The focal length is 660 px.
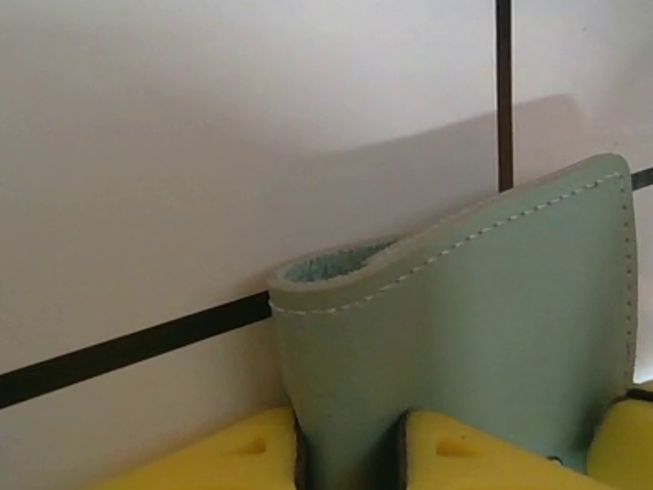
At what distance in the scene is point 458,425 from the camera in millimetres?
85

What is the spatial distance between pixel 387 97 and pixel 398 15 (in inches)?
0.47

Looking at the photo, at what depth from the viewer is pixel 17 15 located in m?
0.067

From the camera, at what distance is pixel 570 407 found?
0.375 feet

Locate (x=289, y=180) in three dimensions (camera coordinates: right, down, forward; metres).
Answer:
(-0.005, -0.009, 0.090)

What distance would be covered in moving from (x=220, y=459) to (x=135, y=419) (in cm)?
1.4

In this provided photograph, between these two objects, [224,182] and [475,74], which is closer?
[224,182]

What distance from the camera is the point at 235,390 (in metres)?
0.092

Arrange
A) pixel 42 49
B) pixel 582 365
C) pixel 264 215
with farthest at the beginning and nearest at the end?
pixel 582 365 → pixel 264 215 → pixel 42 49

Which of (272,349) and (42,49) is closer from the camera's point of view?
(42,49)

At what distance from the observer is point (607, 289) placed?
11.3 centimetres

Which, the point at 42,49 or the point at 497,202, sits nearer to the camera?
the point at 42,49

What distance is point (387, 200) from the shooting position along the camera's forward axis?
0.101m

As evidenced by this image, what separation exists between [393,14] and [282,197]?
1.25 inches

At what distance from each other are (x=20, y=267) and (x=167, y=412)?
27 mm

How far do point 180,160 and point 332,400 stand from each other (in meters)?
0.035

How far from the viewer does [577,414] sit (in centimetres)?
11.6

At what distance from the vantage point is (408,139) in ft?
0.330

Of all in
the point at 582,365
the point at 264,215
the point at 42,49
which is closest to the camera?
the point at 42,49

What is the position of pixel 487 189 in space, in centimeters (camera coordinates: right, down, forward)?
(2.8, -1.0, 11.4)

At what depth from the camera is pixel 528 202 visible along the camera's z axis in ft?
0.323

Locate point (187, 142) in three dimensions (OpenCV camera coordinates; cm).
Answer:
(-1.7, -1.3, 8.0)
